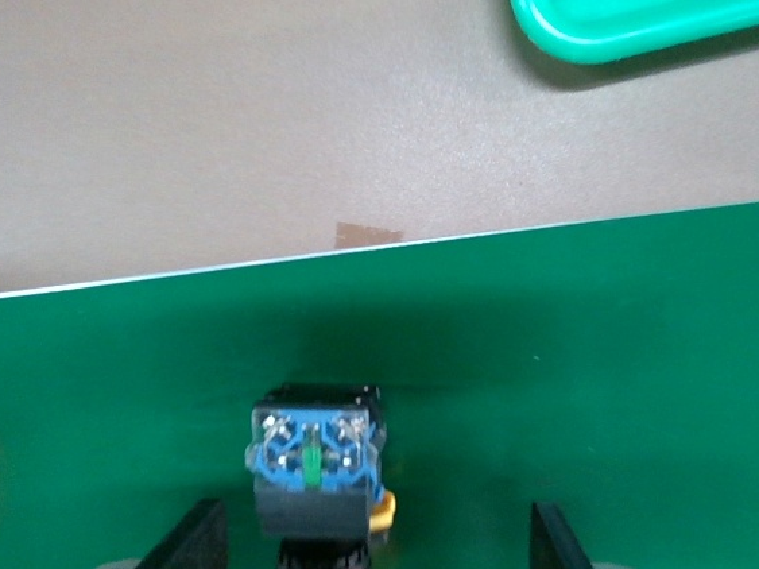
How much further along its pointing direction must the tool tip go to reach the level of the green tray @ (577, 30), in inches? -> 1.9
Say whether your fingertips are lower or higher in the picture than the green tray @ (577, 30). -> lower
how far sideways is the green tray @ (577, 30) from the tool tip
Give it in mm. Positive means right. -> 71
